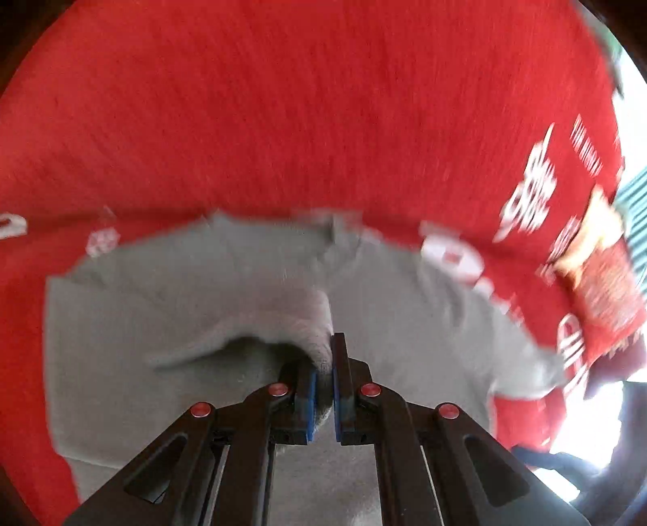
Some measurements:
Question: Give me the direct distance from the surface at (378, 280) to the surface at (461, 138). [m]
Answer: 0.157 m.

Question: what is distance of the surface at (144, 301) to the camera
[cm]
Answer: 15.8 cm.

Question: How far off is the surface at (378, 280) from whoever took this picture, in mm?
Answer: 250 mm.

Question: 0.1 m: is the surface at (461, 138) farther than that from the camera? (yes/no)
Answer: Yes.

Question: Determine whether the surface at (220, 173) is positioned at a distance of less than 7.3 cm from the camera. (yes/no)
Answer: No.

